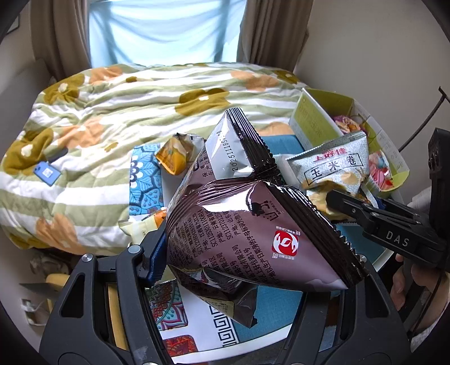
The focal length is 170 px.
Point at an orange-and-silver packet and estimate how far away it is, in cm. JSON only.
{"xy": [177, 154], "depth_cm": 27.3}
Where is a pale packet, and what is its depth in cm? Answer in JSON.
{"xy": [140, 228], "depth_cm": 20.6}
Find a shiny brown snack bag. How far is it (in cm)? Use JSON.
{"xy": [253, 224], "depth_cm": 6.7}
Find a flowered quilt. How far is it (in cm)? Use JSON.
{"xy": [126, 118], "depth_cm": 68.6}
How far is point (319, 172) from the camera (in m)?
0.182
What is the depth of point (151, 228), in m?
0.206
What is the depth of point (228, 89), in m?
0.880
